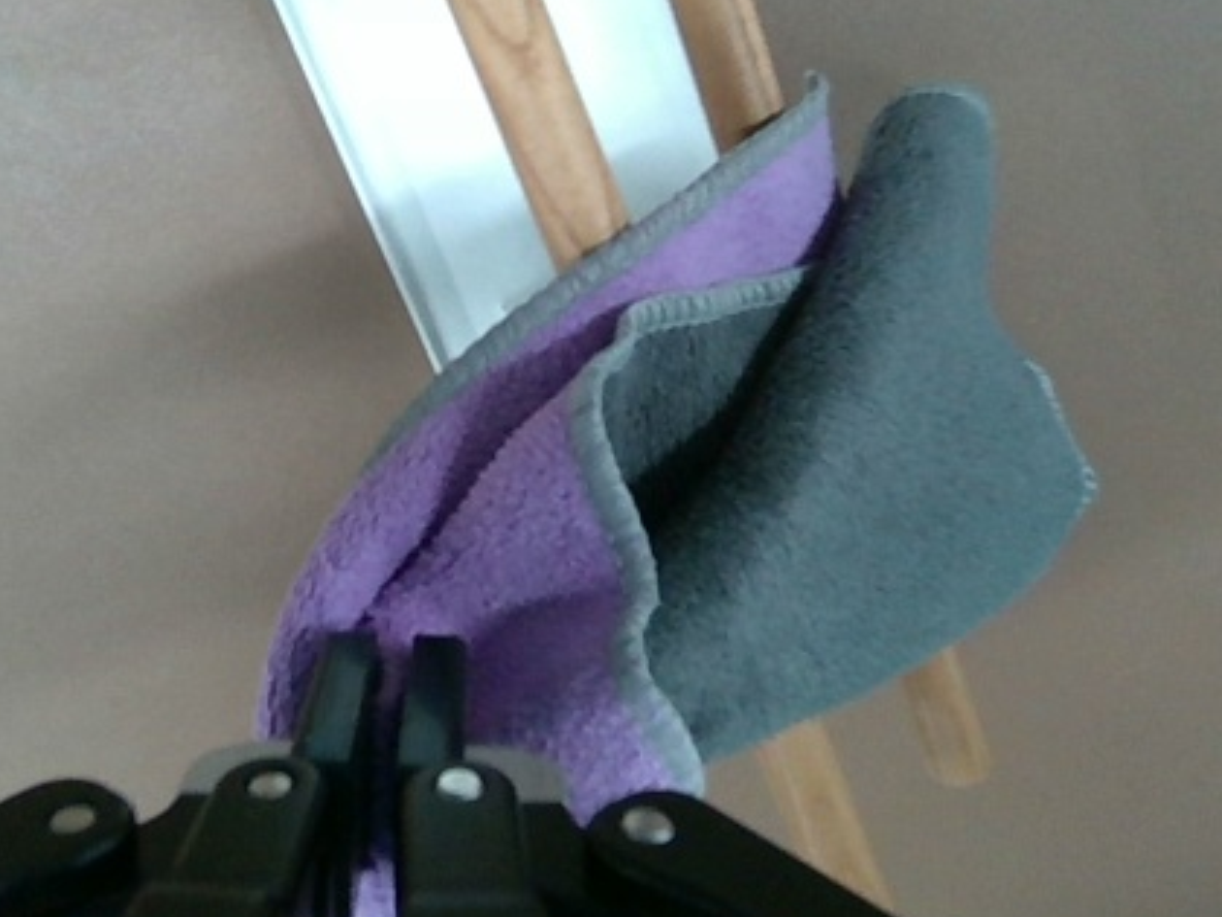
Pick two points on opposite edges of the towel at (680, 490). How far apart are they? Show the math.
Real span ≈ 8.9 cm
Edges: (533, 300), (843, 701)
Span in the image = √((843 − 533)² + (701 − 300)²) = 507 px
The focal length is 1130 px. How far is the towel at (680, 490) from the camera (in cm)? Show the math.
Depth = focal length × real span / span in the image = 1130 × 8.9 / 507 = 19.8 cm
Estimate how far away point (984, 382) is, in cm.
21.4
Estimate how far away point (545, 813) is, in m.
0.12
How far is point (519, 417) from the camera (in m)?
0.18
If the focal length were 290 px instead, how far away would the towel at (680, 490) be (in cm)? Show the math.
Depth = focal length × real span / span in the image = 290 × 8.9 / 507 = 5.1 cm
